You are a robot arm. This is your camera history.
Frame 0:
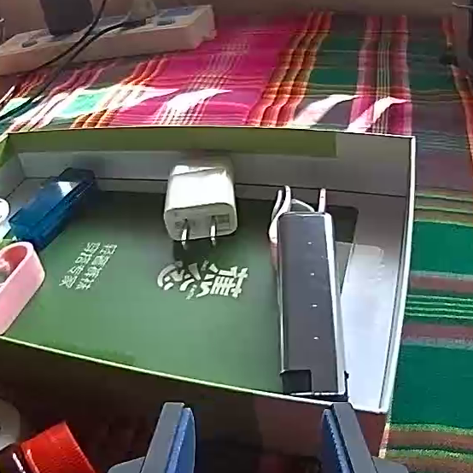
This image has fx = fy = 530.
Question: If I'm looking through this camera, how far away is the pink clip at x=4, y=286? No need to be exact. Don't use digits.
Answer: twenty-two centimetres

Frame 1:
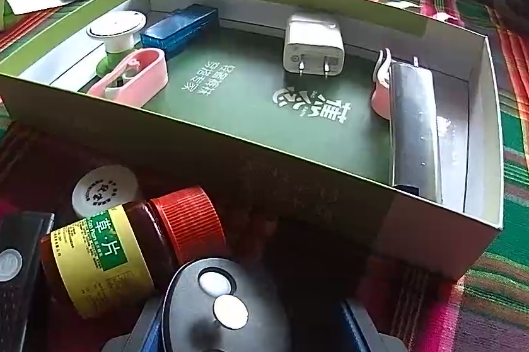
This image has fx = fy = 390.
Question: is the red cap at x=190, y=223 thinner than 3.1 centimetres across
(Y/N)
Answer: Y

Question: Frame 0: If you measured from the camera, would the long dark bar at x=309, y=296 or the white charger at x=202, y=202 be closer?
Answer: the long dark bar

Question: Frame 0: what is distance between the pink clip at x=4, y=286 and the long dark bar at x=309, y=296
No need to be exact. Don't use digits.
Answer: thirteen centimetres

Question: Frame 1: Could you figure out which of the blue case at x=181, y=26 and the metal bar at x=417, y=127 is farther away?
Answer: the blue case

